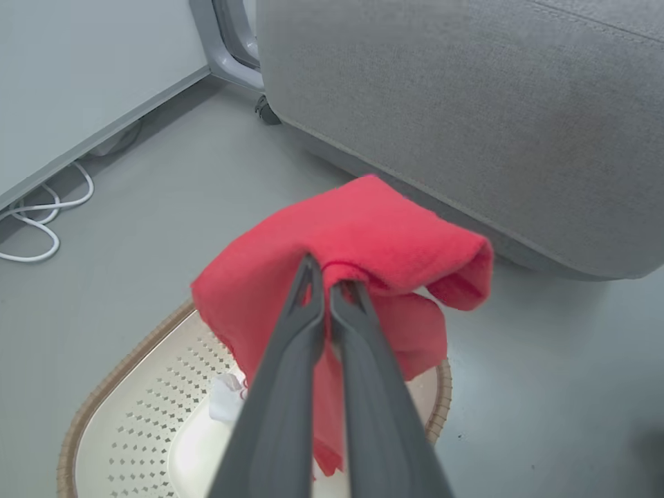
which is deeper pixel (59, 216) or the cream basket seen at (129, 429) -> My answer is pixel (59, 216).
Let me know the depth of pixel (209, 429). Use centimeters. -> The camera is 39.7 centimeters from pixel (209, 429).
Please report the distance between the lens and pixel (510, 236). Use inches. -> Looks like 15.1 inches.
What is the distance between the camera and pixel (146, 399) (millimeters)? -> Close to 325 millimeters.
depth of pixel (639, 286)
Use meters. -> About 0.472 meters from the camera.
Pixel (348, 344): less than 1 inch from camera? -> no
